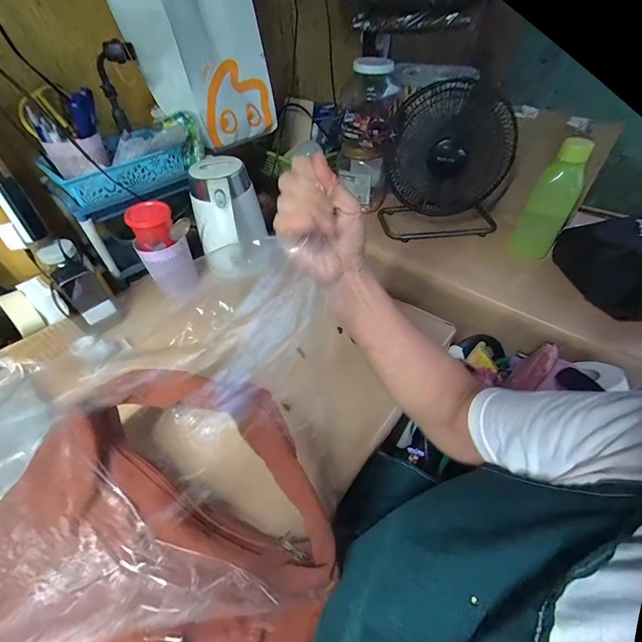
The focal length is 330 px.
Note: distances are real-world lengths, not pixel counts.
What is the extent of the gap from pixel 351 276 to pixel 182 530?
0.332 m

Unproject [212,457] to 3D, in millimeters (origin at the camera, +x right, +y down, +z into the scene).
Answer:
(-148, 186, 450)

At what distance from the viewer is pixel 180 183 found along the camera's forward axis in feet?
2.131

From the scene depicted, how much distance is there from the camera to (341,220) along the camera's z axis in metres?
0.303

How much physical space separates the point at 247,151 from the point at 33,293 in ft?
2.127

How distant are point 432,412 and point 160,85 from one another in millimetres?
795

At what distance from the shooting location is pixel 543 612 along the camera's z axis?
15.7 centimetres

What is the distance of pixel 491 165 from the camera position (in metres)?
0.763

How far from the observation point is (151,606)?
286 mm

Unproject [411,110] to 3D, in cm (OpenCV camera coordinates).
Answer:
(23.5, -54.9, 86.4)

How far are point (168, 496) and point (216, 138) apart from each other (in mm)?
715

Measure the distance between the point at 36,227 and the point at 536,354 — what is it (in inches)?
35.75

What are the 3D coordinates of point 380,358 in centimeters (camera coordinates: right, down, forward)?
(6.7, 4.3, 37.6)

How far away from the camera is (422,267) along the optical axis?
0.803 m

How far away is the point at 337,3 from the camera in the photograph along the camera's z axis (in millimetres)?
859

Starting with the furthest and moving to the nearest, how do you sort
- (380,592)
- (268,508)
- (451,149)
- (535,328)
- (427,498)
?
1. (451,149)
2. (535,328)
3. (268,508)
4. (427,498)
5. (380,592)

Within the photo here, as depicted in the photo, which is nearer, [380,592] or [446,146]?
[380,592]

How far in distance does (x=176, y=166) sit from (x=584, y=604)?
33.03 inches

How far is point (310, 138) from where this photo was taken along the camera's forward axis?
98.0 centimetres

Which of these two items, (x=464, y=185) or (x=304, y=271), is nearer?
(x=304, y=271)

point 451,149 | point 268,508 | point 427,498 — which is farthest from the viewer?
point 451,149

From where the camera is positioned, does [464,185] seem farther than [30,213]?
Yes

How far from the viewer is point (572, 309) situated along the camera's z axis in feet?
2.188
